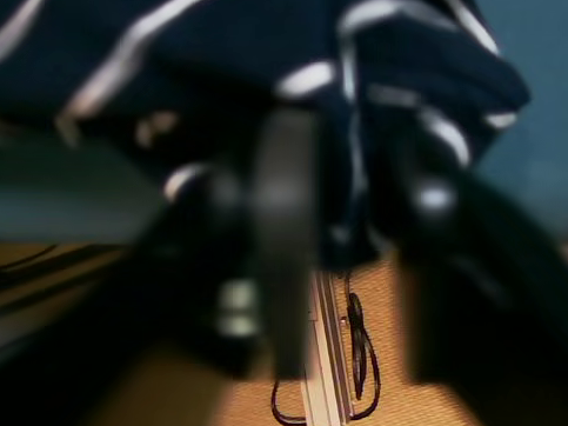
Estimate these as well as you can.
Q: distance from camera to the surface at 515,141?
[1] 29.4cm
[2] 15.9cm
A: [2]
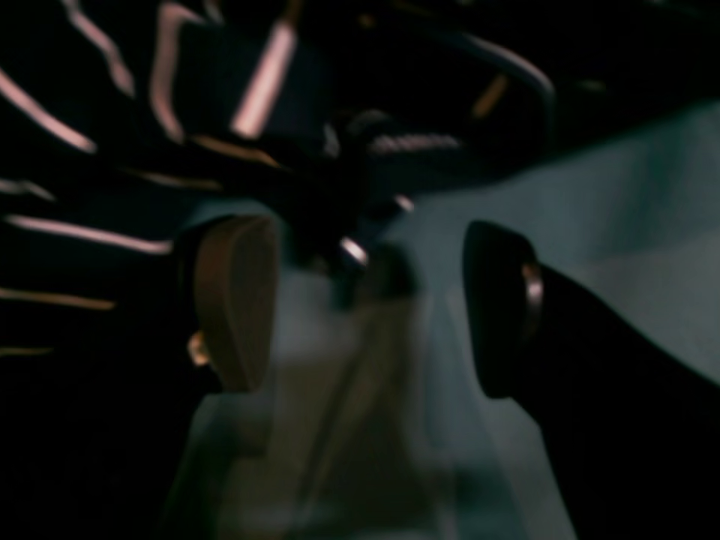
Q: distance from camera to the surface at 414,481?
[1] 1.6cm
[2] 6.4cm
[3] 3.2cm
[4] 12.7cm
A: [4]
